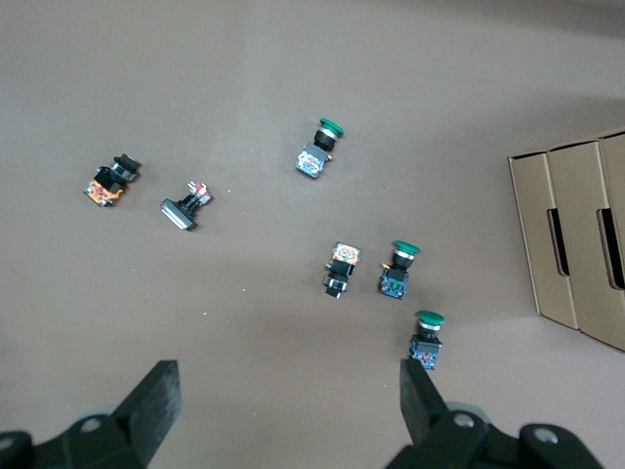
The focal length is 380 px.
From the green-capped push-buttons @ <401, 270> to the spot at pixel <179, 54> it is 0.435 m.
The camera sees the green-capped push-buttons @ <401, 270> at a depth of 0.535 m.
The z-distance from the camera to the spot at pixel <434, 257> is 0.550 m.
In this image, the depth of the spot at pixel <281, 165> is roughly 0.537 m.
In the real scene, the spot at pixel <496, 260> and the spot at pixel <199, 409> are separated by 0.491 m, point to point.
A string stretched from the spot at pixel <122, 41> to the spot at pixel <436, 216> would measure 0.507 m.
